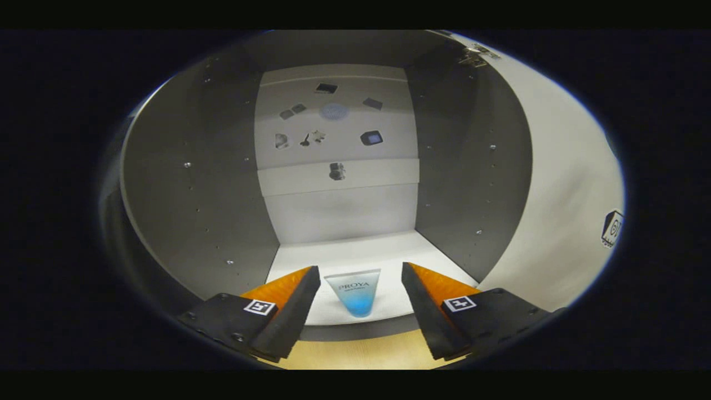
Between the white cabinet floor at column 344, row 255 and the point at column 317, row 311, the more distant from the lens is the white cabinet floor at column 344, row 255.
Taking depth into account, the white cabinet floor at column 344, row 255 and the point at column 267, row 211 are 8.8 inches apart.
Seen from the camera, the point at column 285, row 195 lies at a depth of 15.9 inches.
